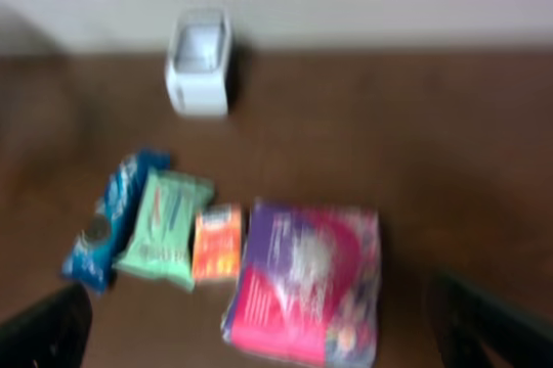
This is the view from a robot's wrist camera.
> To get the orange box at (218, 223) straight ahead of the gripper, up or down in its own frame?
down
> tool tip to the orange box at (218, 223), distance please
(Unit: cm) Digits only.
25.8
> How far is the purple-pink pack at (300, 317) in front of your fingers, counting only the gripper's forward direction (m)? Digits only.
0.121
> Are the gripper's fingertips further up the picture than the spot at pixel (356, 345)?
yes
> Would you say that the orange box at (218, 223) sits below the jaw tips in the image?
no
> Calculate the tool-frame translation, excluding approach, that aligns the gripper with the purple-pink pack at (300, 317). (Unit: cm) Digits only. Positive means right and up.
[4.0, -13.3]
